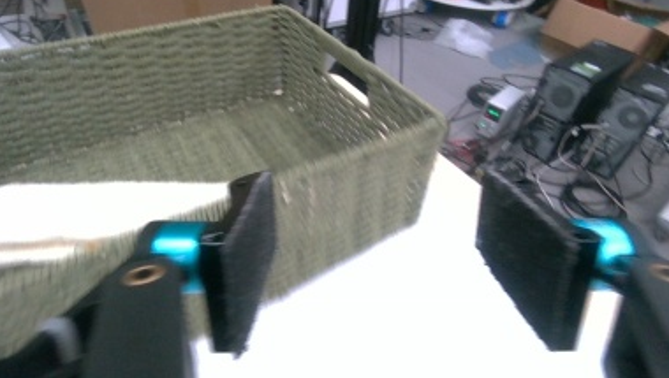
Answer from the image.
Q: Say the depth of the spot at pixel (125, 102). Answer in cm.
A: 39.9
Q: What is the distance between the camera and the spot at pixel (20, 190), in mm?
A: 346
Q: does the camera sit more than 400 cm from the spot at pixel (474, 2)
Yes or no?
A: no
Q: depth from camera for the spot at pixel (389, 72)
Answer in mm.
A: 2013
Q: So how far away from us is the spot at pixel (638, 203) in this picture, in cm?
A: 138.9
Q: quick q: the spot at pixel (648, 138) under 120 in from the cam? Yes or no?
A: yes
